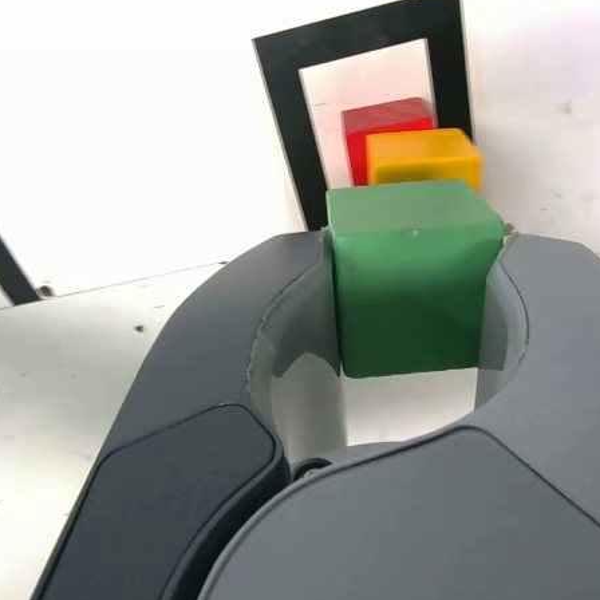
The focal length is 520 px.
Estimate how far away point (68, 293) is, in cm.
31.7
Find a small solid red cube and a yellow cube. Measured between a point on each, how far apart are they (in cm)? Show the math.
Small solid red cube: at (409, 114), depth: about 23.7 cm
Yellow cube: at (406, 157), depth: about 19.6 cm
Gap in the image plane: about 3.0 cm
Depth gap = 23.7 - 19.6 = 4.1 cm
Total distance = sqrt(gap in the image plane^2 + depth gap^2) = sqrt(3.0^2 + 4.1^2) = 5.1 cm
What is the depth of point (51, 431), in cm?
37.9
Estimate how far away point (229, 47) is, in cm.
24.6
